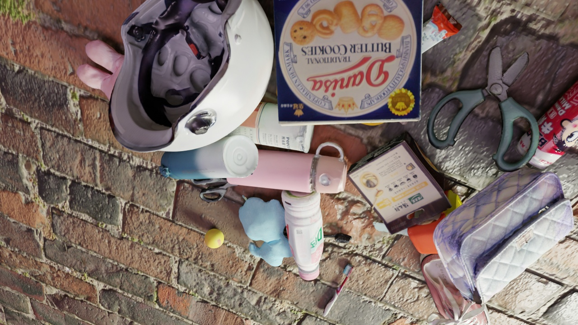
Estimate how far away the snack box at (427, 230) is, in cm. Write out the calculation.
Edge pixels: (414, 247), (461, 202)
True size parallel to the image plane ≈ 10.5 cm
Size in the image = √((461 − 414)² + (247 − 202)²) = 65 px
Focal length ≈ 410 px
Distance = focal length × true size / size in the image = 410 × 10.5 / 65 = 66.2 cm
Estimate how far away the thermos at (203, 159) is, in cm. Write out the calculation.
Edge pixels: (160, 159), (258, 156)
True size parallel to the image plane ≈ 16.1 cm
Size in the image = √((258 − 160)² + (159 − 156)²) = 98 px
Distance = focal length × true size / size in the image = 410 × 16.1 / 98 = 67.4 cm
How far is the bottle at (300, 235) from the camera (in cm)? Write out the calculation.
Edge pixels: (300, 192), (308, 280)
True size parallel to the image plane ≈ 16.3 cm
Size in the image = √((308 − 300)² + (280 − 192)²) = 88 px
Distance = focal length × true size / size in the image = 410 × 16.3 / 88 = 75.9 cm
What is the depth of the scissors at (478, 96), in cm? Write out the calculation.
Edge pixels: (499, 47), (499, 169)
True size parallel to the image plane ≈ 16.8 cm
Size in the image = 169 − 47 = 122 px
Distance = focal length × true size / size in the image = 410 × 16.8 / 122 = 56.5 cm
